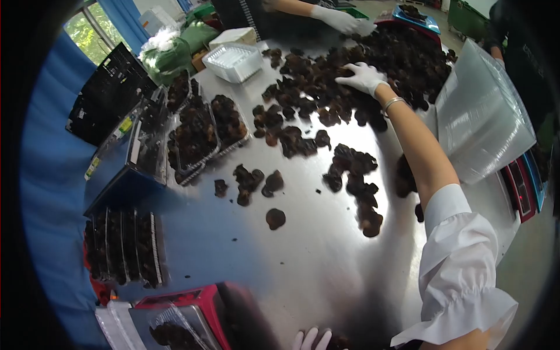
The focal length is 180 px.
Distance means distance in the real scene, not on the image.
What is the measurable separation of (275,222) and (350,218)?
140 mm

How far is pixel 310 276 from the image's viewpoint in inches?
11.57

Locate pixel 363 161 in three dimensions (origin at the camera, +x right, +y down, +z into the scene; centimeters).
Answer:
(13.8, -3.1, 33.0)

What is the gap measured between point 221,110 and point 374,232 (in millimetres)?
450

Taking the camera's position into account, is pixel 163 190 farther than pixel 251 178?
Yes

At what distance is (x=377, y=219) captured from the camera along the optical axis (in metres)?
0.292

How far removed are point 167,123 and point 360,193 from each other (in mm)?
655

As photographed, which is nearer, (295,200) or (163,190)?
(295,200)

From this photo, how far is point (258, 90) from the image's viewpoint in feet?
1.741

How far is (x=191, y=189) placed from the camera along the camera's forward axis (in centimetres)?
40.8

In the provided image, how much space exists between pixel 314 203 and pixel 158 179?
43.5 cm

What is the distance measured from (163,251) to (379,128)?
63.5cm

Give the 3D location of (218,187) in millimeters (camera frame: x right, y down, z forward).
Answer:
(-167, 21, 377)

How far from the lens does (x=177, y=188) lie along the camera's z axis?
0.419 meters

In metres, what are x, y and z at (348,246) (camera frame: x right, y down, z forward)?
(0.101, 0.124, 0.296)

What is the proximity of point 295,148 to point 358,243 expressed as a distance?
0.228 m

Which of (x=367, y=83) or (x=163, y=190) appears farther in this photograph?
(x=163, y=190)

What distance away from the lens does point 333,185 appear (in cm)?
33.3

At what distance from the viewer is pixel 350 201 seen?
0.324 metres

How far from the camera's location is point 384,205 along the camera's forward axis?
1.089ft

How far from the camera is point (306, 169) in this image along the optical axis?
365mm
